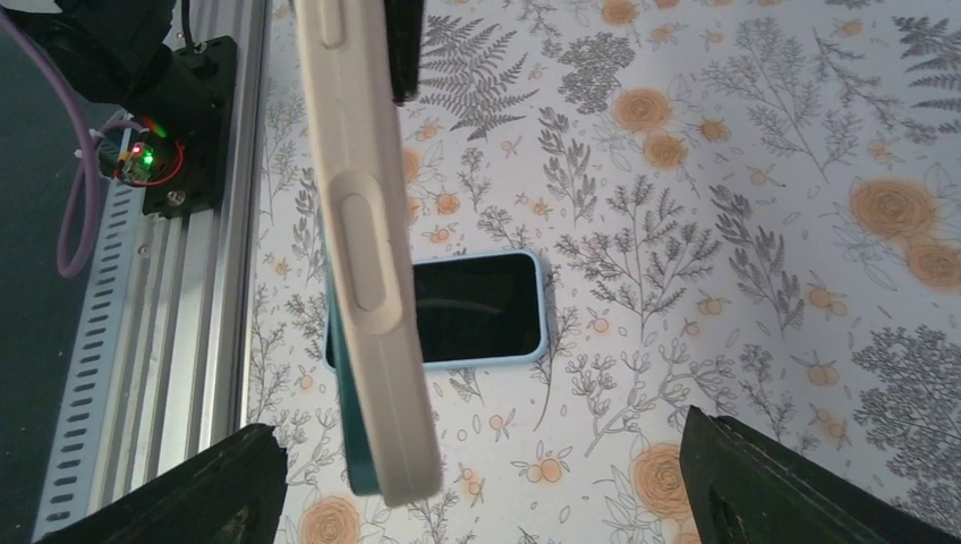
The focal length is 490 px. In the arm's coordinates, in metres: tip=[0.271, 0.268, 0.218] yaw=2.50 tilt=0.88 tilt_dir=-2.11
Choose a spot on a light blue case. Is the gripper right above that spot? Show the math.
Light blue case: pixel (445, 365)
Spot straight below the gripper: (544, 484)
Offset right in the picture ≈ -0.060 m
Offset up in the picture ≈ 0.071 m
Picture right, in the arm's axes = (cos(yaw), sin(yaw)) = (cos(2.50), sin(2.50)) = (-0.801, 0.598)
Picture up, in the arm's axes = (-sin(yaw), cos(yaw)) = (-0.598, -0.801)
Move = offset right × picture right + offset up × picture up = -0.060 × (-0.801, 0.598) + 0.071 × (-0.598, -0.801) = (0.006, -0.093) m
New position = tip + move = (0.271, 0.268) + (0.006, -0.093) = (0.277, 0.175) m
Distance to move = √(0.006² + (-0.093)²) = 0.093 m
Lined up (within 0.02 m)? 0.093 ≥ 0.02, so no
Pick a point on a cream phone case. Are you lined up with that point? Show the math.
Cream phone case: pixel (341, 34)
Spot straight below the gripper: (544, 484)
Offset right in the picture ≈ -0.017 m
Offset up in the picture ≈ 0.058 m
Picture right, in the arm's axes = (cos(yaw), sin(yaw)) = (cos(2.50), sin(2.50)) = (-0.801, 0.598)
Picture up, in the arm's axes = (-sin(yaw), cos(yaw)) = (-0.598, -0.801)
Move = offset right × picture right + offset up × picture up = -0.017 × (-0.801, 0.598) + 0.058 × (-0.598, -0.801) = (-0.021, -0.057) m
New position = tip + move = (0.271, 0.268) + (-0.021, -0.057) = (0.250, 0.211) m
Distance to move = √((-0.021)² + (-0.057)²) = 0.061 m
Lined up (within 0.02 m)? 0.061 ≥ 0.02, so no
